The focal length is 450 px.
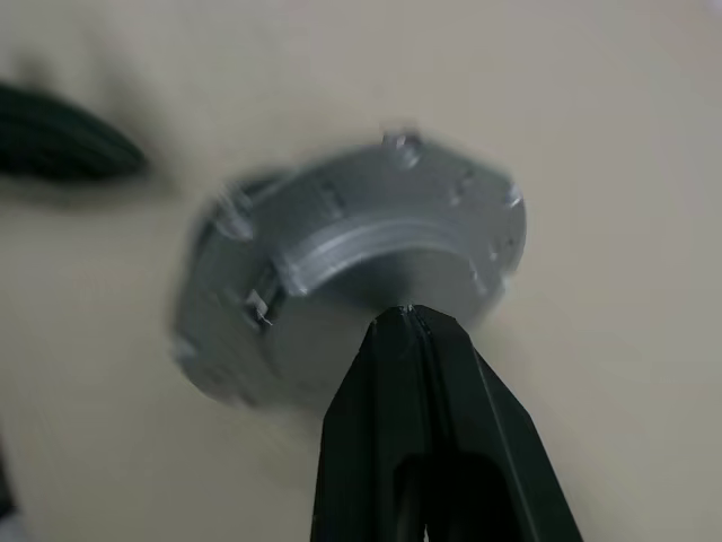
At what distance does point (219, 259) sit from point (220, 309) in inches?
0.46

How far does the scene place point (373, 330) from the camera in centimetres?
7.7

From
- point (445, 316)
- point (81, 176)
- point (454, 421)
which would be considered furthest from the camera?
point (81, 176)

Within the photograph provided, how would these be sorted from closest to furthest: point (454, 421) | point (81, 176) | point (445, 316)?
point (454, 421) < point (445, 316) < point (81, 176)

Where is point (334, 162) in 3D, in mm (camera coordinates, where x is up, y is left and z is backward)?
(21, 4, -85)

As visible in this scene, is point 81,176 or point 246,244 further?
point 81,176

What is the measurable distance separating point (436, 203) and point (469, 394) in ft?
0.15

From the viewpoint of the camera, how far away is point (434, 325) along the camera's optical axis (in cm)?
7.7

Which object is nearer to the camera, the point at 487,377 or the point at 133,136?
the point at 487,377

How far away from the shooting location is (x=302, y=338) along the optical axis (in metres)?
0.10

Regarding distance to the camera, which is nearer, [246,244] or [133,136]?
[246,244]

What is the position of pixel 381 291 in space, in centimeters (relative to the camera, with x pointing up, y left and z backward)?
(-0.4, -0.5, -9.3)

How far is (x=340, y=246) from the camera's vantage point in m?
0.09

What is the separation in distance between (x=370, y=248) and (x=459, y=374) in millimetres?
33

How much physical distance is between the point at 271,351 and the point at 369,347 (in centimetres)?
3.0

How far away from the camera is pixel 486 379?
0.07m

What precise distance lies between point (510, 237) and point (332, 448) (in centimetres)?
7.1

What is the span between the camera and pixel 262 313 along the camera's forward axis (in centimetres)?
9.0

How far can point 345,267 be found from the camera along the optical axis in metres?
0.09

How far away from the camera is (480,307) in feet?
0.37

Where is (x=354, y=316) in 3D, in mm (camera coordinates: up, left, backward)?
(-10, 0, -94)

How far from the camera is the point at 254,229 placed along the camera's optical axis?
0.09m

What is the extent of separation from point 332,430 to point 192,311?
4.4 cm
